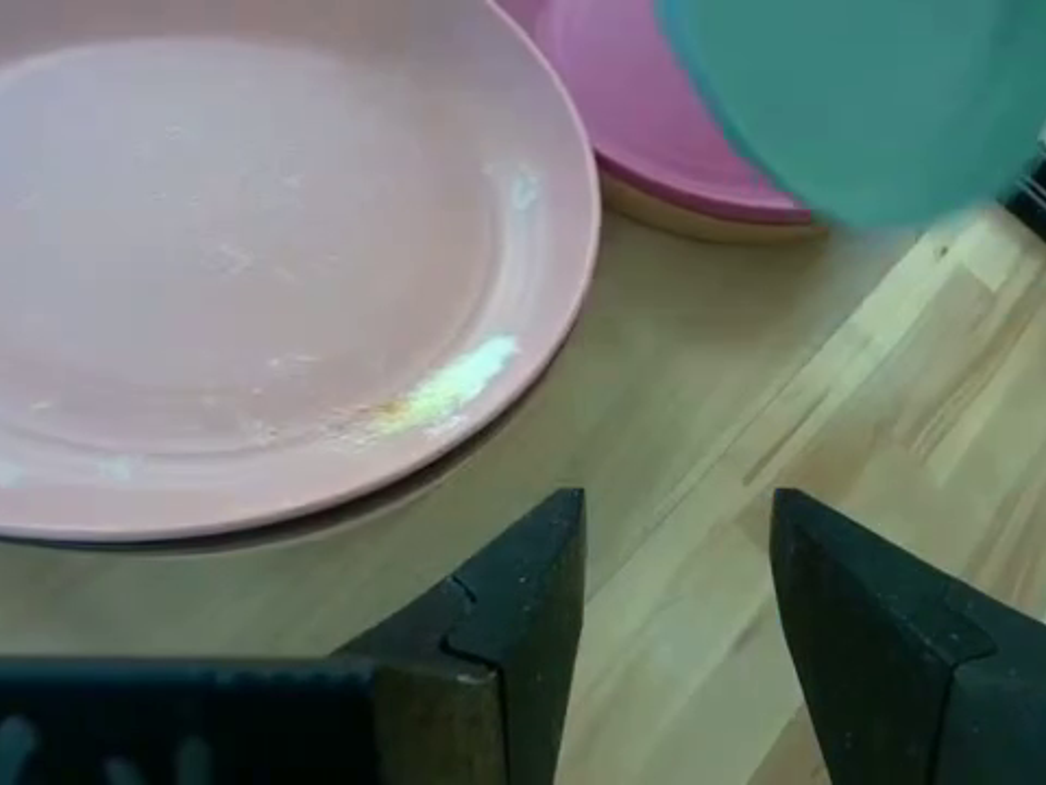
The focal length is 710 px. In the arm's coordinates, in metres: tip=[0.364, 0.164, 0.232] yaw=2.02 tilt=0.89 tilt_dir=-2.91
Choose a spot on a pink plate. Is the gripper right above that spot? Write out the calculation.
Pink plate: pixel (205, 262)
Going straight down, the gripper lands at: (596, 615)
Offset right in the picture ≈ -0.104 m
Offset up in the picture ≈ 0.080 m
Picture right, in the arm's axes = (cos(yaw), sin(yaw)) = (cos(2.02), sin(2.02)) = (-0.434, 0.901)
Picture up, in the arm's axes = (-sin(yaw), cos(yaw)) = (-0.901, -0.434)
Move = offset right * picture right + offset up * picture up = -0.104 * (-0.434, 0.901) + 0.080 * (-0.901, -0.434) = (-0.027, -0.128) m
New position = tip + move = (0.364, 0.164) + (-0.027, -0.128) = (0.337, 0.036) m
Distance to move = sqrt((-0.027)^2 + (-0.128)^2) = 0.131 m
Lined up (within 0.02 m)? 0.131 >= 0.02, so no
